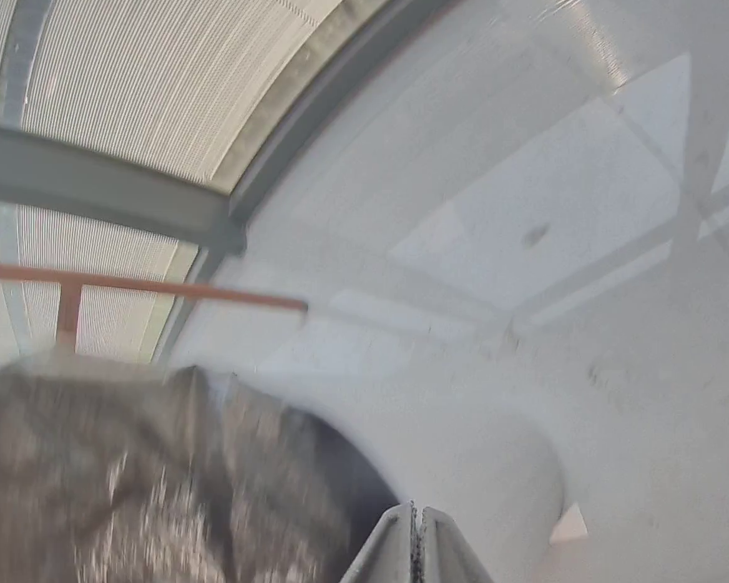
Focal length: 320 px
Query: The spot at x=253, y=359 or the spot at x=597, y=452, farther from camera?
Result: The spot at x=253, y=359 is deeper.
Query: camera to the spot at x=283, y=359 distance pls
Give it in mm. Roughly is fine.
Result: I'd say 646 mm.
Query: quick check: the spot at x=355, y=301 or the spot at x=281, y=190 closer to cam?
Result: Pretty sure it's the spot at x=355, y=301.
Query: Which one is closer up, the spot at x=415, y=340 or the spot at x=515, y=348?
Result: The spot at x=515, y=348 is closer to the camera.
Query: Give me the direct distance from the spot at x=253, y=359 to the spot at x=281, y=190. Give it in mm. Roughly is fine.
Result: 426 mm or so.
